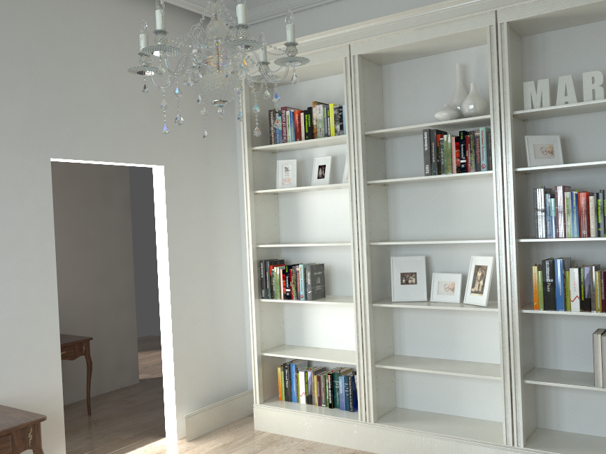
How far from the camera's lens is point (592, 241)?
3.63m

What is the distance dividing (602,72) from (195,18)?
294 cm

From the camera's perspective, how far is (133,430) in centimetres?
478

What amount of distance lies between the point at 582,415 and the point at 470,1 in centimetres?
254

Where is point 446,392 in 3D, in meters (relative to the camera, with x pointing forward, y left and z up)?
(4.18, -0.98, -1.13)

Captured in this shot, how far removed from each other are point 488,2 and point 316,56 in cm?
120

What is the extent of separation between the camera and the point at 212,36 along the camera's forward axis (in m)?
2.11

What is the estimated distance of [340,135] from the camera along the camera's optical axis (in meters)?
4.22

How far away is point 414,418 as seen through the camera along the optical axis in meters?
4.13

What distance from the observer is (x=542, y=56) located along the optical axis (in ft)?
12.4

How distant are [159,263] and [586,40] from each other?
3.18 m

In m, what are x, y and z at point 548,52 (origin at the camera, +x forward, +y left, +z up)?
(3.74, -1.48, 1.05)

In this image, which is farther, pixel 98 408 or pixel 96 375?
pixel 96 375

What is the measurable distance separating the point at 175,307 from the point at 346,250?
1328 millimetres

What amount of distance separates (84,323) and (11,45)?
9.70 feet

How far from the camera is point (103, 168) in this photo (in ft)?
19.8

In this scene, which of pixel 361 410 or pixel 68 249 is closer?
pixel 361 410

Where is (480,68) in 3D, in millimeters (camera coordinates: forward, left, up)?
(3982, -1142, 1018)

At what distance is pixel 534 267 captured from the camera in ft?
11.6

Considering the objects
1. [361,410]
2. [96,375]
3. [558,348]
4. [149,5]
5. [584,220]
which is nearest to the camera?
[584,220]

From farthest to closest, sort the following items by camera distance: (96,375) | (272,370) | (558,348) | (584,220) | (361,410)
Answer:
(96,375) → (272,370) → (361,410) → (558,348) → (584,220)

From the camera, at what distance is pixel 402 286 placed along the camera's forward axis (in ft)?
13.6
